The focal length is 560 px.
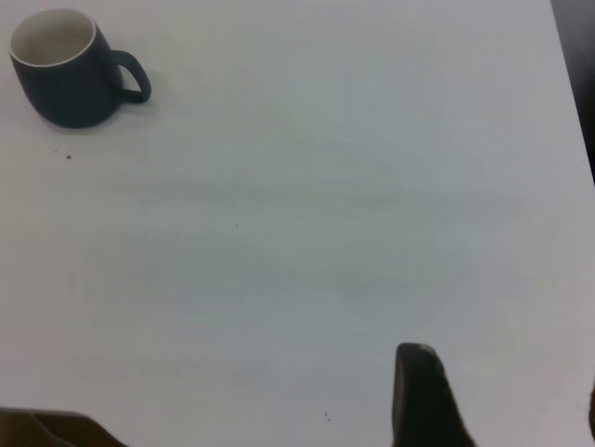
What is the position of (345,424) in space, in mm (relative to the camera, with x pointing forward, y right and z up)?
(452, 42, -156)

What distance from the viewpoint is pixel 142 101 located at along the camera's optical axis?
596 mm

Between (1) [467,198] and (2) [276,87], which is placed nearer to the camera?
(1) [467,198]

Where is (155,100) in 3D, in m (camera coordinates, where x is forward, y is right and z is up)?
(0.605, -0.146, 0.136)

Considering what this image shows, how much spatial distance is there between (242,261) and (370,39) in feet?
1.00

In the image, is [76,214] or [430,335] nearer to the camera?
[430,335]

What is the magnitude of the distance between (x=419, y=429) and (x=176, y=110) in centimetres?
55.0

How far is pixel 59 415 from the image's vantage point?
456 mm

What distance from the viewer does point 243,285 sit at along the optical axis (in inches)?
19.93

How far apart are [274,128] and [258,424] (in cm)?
29.3

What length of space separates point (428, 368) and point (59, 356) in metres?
0.44

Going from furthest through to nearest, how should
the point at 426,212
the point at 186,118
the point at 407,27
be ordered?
1. the point at 407,27
2. the point at 186,118
3. the point at 426,212

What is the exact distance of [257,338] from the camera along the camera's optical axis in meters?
0.48

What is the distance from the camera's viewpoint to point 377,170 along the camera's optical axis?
1.842 ft

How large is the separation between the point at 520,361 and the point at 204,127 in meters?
0.37

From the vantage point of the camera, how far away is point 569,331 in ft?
1.59

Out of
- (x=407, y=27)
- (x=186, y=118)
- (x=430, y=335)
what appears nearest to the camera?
(x=430, y=335)

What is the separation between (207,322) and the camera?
49.0cm

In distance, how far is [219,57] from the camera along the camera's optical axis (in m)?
0.63

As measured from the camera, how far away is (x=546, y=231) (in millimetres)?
529

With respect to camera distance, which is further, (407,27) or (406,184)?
(407,27)

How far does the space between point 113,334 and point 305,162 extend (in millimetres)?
242

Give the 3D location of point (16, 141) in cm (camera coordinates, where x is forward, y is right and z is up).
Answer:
(58.1, -28.1, 8.9)
